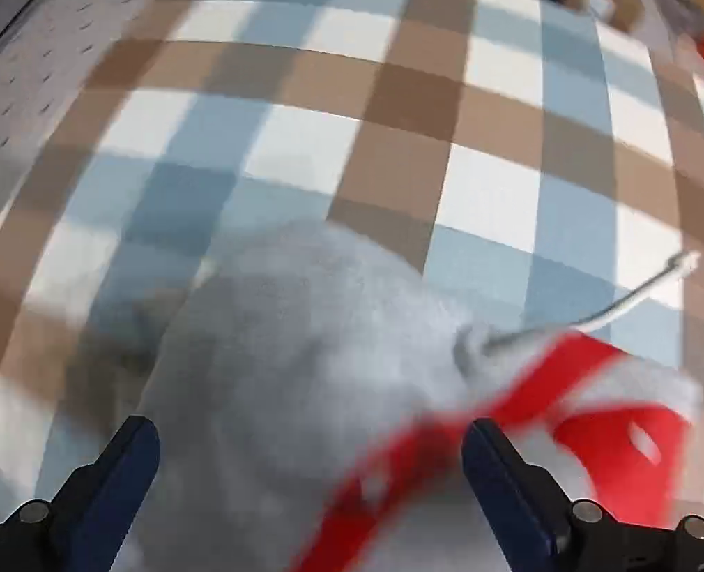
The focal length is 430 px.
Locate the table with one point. (495, 182)
